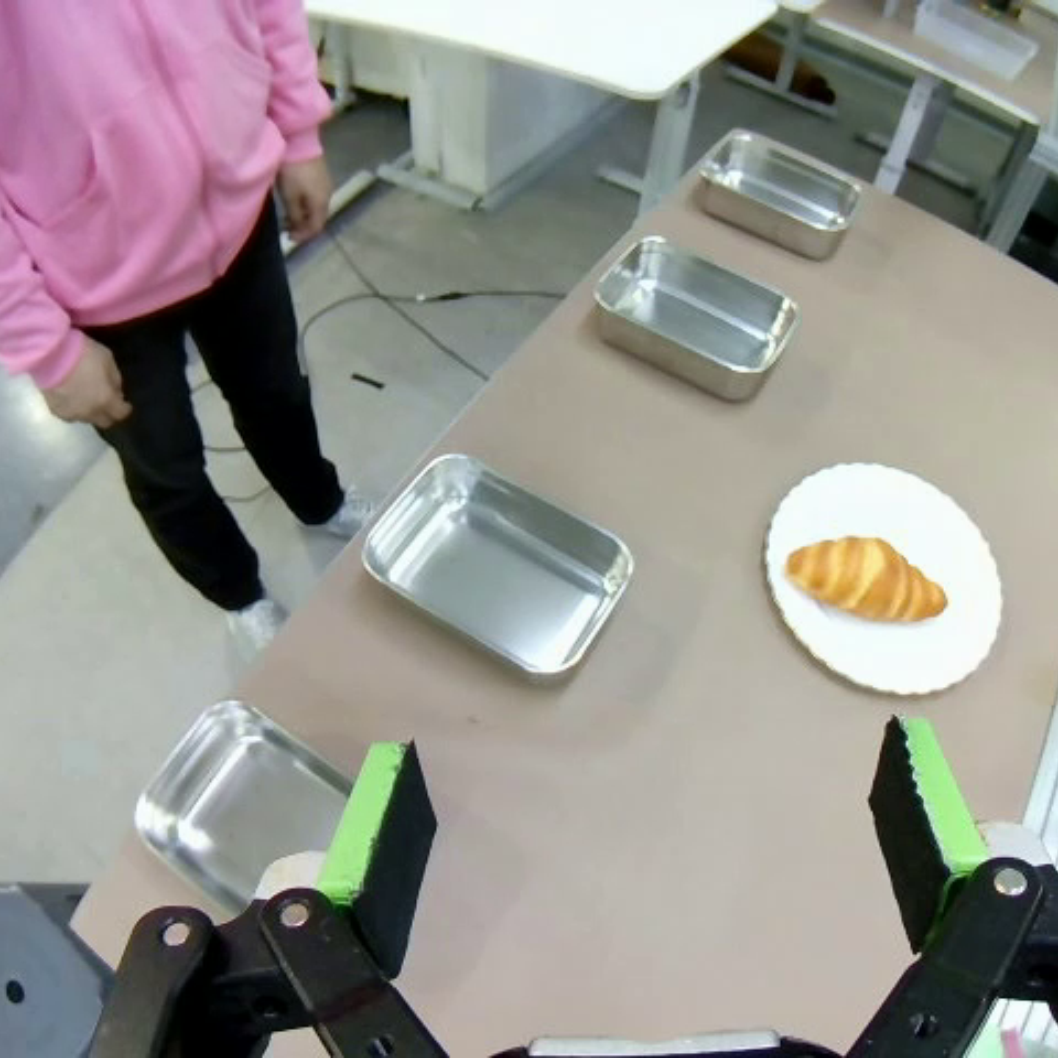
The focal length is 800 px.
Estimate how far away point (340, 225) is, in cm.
210.2
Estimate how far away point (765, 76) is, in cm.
266.8
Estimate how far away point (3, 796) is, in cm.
128.7
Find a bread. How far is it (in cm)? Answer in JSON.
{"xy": [865, 576], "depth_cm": 62.3}
